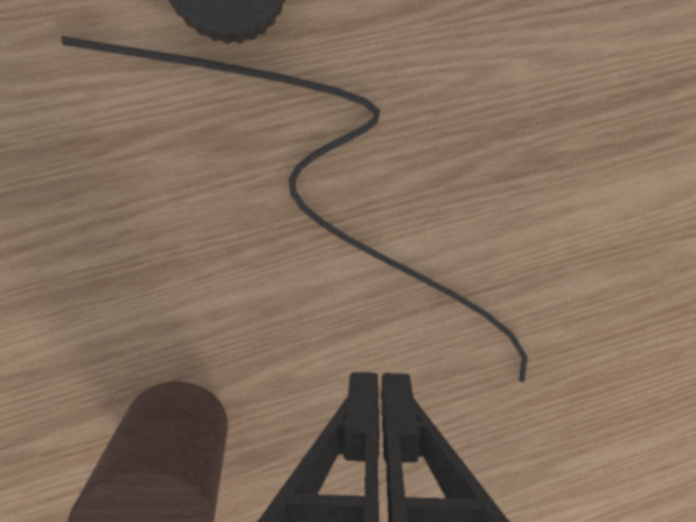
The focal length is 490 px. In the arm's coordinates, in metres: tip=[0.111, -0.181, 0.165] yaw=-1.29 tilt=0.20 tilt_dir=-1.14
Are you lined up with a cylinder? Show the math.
Cylinder: at (153, 488)
Going straight down, the gripper lands at: (327, 279)
Offset right in the image ≈ -0.072 m
Offset up in the image ≈ -0.059 m
Image right, in the arm's axes = (cos(yaw), sin(yaw)) = (cos(-1.29), sin(-1.29)) = (0.277, -0.961)
Image up, in the arm's axes = (-sin(yaw), cos(yaw)) = (0.961, 0.277)
Move = offset right * image right + offset up * image up = -0.072 * (0.277, -0.961) + (-0.059) * (0.961, 0.277) = (-0.077, 0.053) m
Target = tip + move = (0.111, -0.181) + (-0.077, 0.053) = (0.034, -0.128) m
Length of the move = sqrt((-0.077)^2 + 0.053^2) = 0.093 m
Lined up (within 0.02 m)? 0.093 >= 0.02, so no
